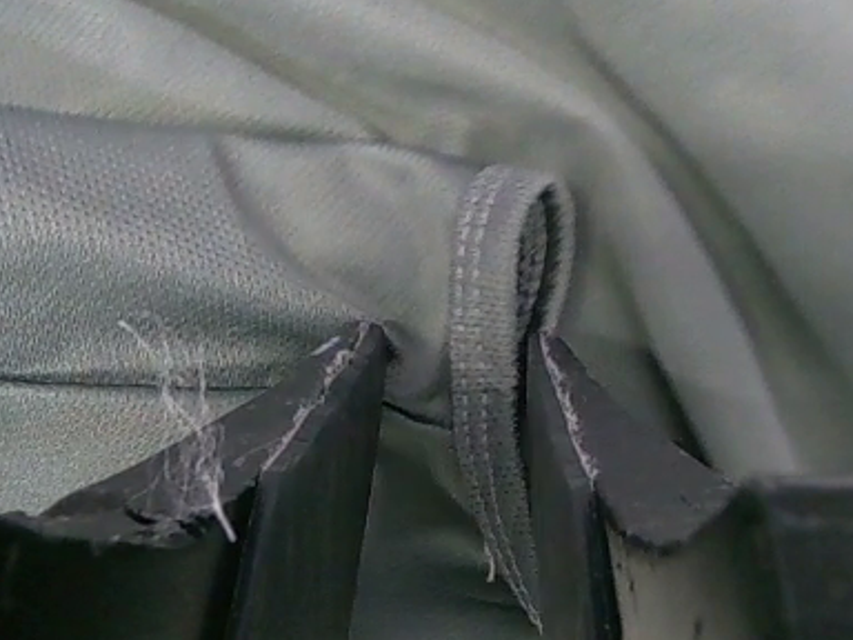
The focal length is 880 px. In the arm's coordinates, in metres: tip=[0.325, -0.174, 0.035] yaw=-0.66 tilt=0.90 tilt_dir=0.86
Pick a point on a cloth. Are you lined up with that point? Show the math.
Cloth: pixel (225, 34)
Spot straight below the gripper: (448, 350)
Gap right in the image ≈ -0.041 m
Gap up in the image ≈ 0.056 m
Image right, in the arm's axes = (cos(yaw), sin(yaw)) = (cos(-0.66), sin(-0.66)) = (0.790, -0.613)
Image up, in the arm's axes = (-sin(yaw), cos(yaw)) = (0.613, 0.790)
Move = gap right × image right + gap up × image up = -0.041 × (0.790, -0.613) + 0.056 × (0.613, 0.790) = (0.002, 0.069) m
Target = tip + move = (0.325, -0.174) + (0.002, 0.069) = (0.327, -0.105) m
Length of the move = √(0.002² + 0.069²) = 0.069 m
Lined up (within 0.02 m)? 0.069 ≥ 0.02, so no
